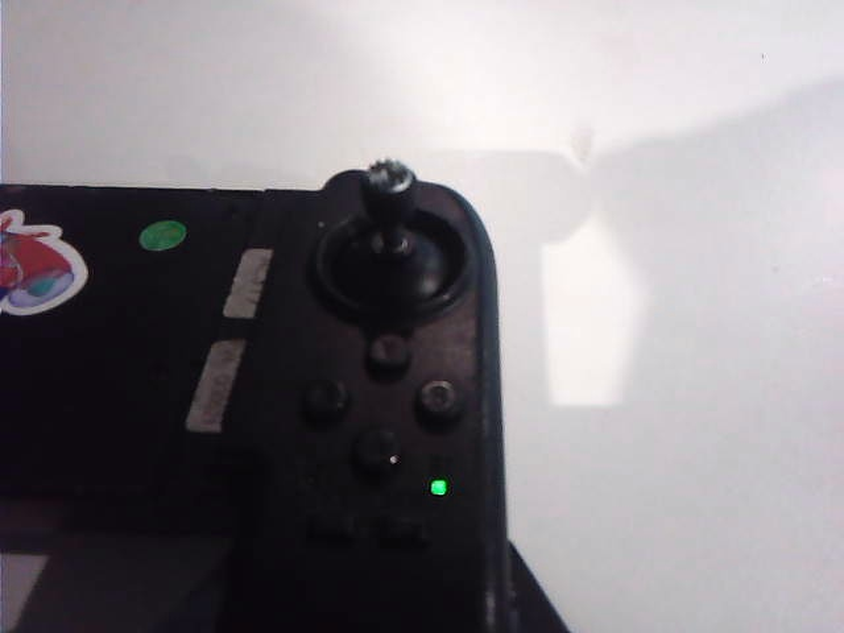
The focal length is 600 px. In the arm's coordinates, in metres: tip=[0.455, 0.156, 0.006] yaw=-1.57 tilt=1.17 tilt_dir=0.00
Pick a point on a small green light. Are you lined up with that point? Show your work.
Small green light: at (438, 489)
Where the gripper would land if lowered straight down: (373, 547)
Error right in the picture ≈ 0.010 m
Error up in the picture ≈ 0.002 m
Picture right, in the arm's axes = (cos(yaw), sin(yaw)) = (cos(-1.57), sin(-1.57)) = (0.001, -1.000)
Picture up, in the arm's axes = (-sin(yaw), cos(yaw)) = (1.000, 0.001)
Move = error right × picture right + error up × picture up = 0.010 × (0.001, -1.000) + 0.002 × (1.000, 0.001) = (0.002, -0.010) m
New position = tip + move = (0.455, 0.156) + (0.002, -0.010) = (0.457, 0.146) m
Length of the move = √(0.002² + (-0.010)²) = 0.010 m
Lined up (within 0.02 m)? 0.010 < 0.02, so yes
